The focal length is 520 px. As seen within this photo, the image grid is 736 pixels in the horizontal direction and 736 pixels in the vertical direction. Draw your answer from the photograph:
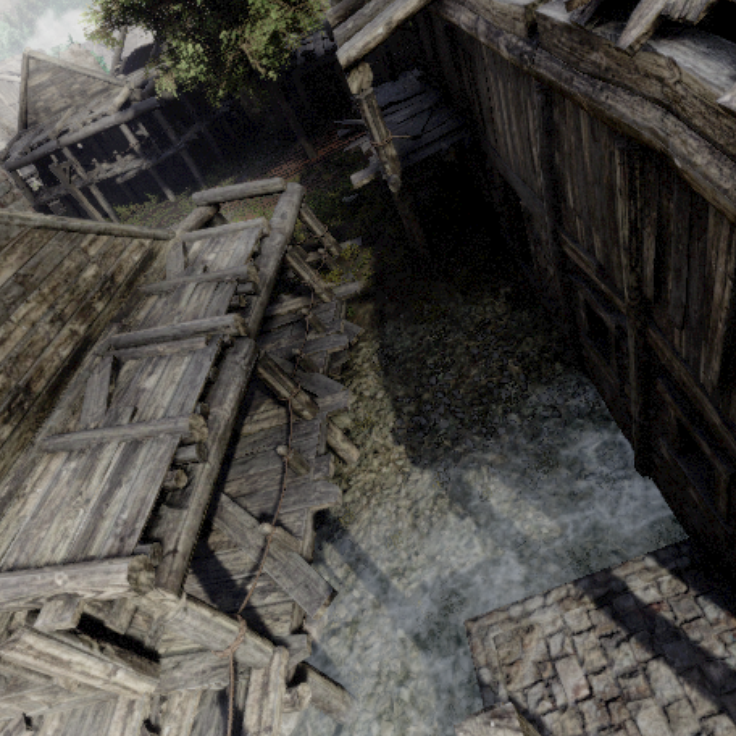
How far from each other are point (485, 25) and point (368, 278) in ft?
24.2

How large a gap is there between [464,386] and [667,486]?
16.9ft

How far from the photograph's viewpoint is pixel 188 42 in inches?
798

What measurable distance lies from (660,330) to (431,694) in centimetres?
665

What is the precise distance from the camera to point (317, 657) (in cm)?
955

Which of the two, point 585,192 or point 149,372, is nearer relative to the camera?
point 585,192

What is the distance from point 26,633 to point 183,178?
98.2 ft

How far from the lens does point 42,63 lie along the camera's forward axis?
97.3 feet

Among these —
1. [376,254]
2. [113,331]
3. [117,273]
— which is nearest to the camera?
[113,331]

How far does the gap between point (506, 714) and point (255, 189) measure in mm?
14033

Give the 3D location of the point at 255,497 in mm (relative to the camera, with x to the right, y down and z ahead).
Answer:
(-2004, 2384, 9871)

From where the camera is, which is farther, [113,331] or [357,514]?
[357,514]

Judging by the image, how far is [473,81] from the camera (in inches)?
378

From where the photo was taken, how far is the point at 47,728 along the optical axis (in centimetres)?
851

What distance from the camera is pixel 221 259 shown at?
38.3 ft

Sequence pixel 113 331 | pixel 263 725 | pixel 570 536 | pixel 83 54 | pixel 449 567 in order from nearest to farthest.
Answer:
pixel 263 725, pixel 570 536, pixel 449 567, pixel 113 331, pixel 83 54

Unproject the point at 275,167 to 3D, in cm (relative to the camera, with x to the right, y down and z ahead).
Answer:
(-452, -1010, 2636)

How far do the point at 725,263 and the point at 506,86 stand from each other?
568 centimetres

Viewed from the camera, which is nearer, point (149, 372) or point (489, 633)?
point (489, 633)

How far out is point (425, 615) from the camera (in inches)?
350

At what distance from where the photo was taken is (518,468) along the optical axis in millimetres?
9842

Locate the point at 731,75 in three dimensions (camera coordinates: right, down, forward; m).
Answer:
(2.43, -1.95, 3.15)

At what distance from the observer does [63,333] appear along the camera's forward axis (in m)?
9.42
